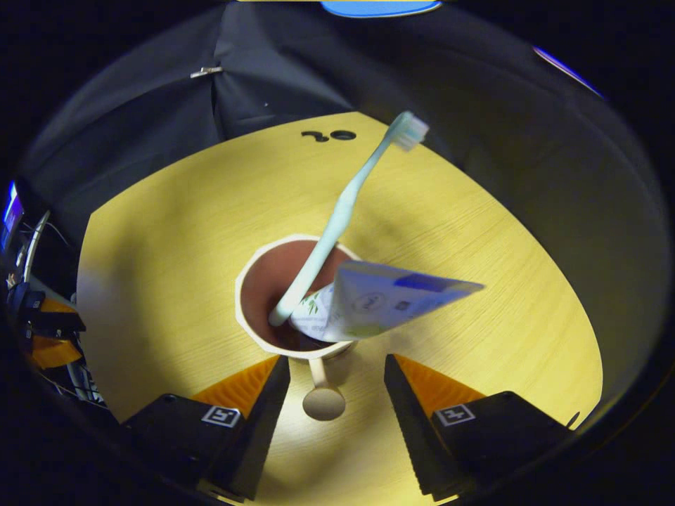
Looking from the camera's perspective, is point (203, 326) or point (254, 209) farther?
point (254, 209)

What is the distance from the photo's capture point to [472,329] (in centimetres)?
20.3

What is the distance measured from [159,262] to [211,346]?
0.165 metres

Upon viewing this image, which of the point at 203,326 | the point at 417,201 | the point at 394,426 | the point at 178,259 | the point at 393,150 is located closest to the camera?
the point at 394,426

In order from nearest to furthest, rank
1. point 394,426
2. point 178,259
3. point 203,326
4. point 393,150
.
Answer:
point 394,426
point 203,326
point 178,259
point 393,150

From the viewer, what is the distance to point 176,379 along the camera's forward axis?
16.6cm

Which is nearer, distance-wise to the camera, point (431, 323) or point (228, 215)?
point (431, 323)

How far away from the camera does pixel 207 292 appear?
0.230 meters

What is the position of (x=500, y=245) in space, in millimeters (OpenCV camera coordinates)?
(233, -14, 261)

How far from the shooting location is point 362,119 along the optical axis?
469mm

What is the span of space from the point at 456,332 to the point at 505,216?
0.790ft

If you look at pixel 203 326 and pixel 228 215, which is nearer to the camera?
pixel 203 326

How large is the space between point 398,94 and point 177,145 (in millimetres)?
846

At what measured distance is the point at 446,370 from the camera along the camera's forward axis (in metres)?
0.181

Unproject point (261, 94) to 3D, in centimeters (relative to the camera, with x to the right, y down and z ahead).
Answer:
(-24.9, -60.5, 54.2)

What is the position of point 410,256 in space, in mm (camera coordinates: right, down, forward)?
(86, 5, 253)

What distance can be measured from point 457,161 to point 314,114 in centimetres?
45.3

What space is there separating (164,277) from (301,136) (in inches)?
15.63

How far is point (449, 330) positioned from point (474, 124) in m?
0.337

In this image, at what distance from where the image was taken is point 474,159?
306mm

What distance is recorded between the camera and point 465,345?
194 mm

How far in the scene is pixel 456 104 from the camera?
242mm

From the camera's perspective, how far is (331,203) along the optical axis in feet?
0.994
